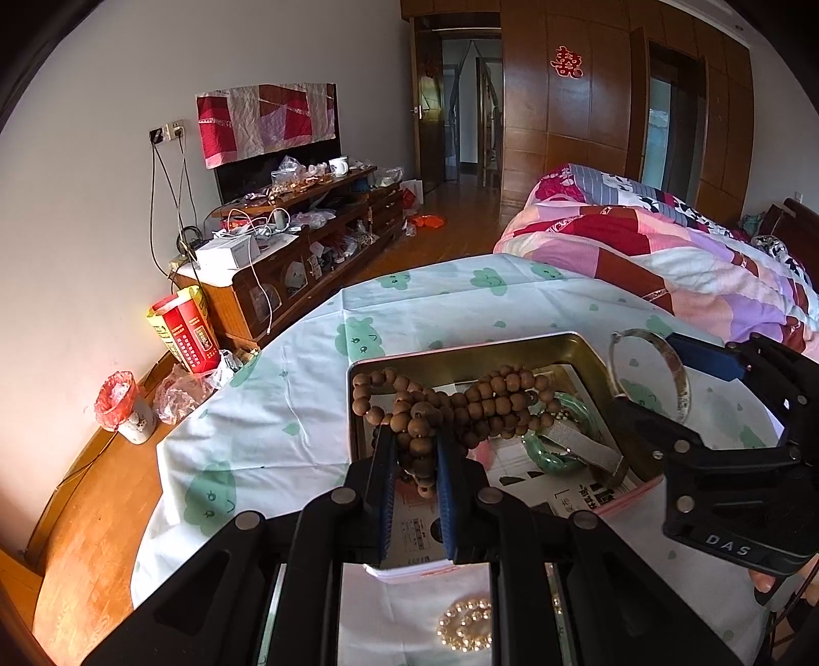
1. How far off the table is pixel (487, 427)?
3.5 inches
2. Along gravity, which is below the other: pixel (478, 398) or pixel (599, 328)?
Pixel (599, 328)
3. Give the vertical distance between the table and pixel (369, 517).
4.8 inches
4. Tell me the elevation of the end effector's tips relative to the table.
3.3 inches
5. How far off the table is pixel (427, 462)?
3.8 inches
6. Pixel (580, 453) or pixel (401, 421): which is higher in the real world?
Pixel (401, 421)
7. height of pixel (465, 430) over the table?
3.5 inches
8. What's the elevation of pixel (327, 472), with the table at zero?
0.0 inches
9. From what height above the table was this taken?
7.9 inches
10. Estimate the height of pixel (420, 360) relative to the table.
1.3 inches
